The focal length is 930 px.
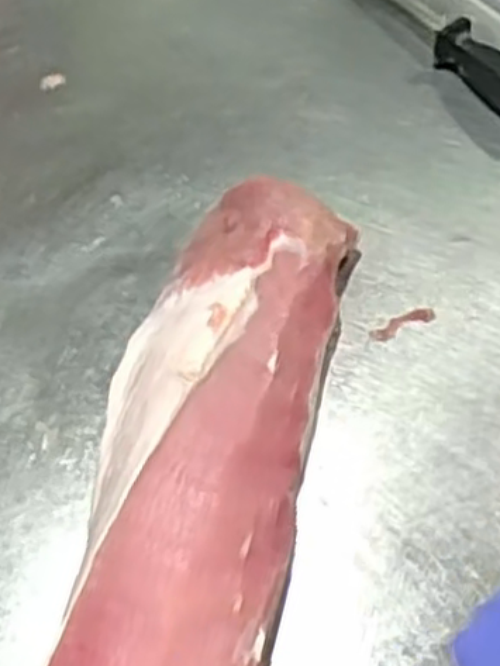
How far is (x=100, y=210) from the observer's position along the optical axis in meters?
0.780

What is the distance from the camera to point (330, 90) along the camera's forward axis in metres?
0.848

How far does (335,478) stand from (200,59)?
45.3 centimetres

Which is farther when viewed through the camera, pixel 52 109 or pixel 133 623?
pixel 52 109

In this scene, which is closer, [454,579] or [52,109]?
[454,579]

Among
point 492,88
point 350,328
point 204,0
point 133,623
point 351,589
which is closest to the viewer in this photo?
point 133,623

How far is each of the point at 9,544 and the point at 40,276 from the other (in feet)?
0.763

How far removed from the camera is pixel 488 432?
2.106 ft

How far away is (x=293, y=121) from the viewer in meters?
0.827

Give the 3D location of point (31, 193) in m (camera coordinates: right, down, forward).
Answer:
(-0.184, -0.116, 0.792)

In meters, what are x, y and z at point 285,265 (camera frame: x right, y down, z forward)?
(0.024, -0.046, 0.663)

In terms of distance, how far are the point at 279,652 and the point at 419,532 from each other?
0.122 meters

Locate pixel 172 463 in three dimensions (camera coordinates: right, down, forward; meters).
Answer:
(-0.047, 0.079, 0.555)

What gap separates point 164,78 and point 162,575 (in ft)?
1.676

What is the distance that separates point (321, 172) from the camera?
0.805 meters

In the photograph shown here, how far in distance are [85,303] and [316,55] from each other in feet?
1.067

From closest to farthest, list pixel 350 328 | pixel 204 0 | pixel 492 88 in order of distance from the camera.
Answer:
pixel 350 328, pixel 492 88, pixel 204 0

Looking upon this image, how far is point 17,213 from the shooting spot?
2.548ft

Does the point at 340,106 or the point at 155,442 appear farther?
the point at 340,106

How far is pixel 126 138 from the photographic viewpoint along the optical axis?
2.730ft

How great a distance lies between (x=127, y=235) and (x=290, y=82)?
0.706 feet

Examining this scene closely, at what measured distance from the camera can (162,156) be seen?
815mm

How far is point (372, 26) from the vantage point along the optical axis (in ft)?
2.959
